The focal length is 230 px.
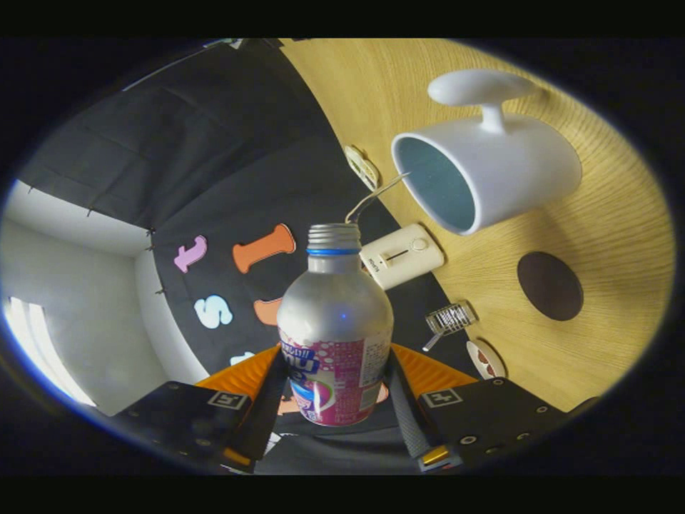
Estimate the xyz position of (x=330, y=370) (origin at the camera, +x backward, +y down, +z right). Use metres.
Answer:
(-0.101, 0.063, -0.005)

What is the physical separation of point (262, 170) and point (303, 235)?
0.359 m

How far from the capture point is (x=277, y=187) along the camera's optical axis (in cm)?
80.9

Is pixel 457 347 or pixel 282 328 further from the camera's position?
pixel 457 347

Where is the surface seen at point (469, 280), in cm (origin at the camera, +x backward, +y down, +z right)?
(-36.8, 4.4, 22.5)

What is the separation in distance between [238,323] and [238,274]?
220 millimetres

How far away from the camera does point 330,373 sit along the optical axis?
10.1 centimetres

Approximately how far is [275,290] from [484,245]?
2.252 feet

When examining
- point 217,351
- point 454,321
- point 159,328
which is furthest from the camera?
point 159,328

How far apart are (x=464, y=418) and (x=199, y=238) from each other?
104.1 centimetres

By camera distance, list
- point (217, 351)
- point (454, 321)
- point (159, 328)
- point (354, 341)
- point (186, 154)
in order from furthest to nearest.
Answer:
1. point (159, 328)
2. point (217, 351)
3. point (186, 154)
4. point (454, 321)
5. point (354, 341)

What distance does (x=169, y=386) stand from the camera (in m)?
0.064

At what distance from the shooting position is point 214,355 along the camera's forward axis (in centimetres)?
81.6

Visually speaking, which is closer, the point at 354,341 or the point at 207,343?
the point at 354,341

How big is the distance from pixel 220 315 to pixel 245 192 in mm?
573

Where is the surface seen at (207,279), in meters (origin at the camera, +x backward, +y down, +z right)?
(-0.836, 0.101, -0.549)

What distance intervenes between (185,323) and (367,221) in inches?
36.50

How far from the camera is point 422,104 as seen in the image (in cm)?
17.8

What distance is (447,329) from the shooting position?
0.468 meters

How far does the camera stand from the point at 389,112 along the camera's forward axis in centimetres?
25.0

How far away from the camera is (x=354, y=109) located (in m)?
0.333

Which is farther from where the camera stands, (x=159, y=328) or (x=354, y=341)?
(x=159, y=328)

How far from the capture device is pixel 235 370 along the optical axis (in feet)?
0.321
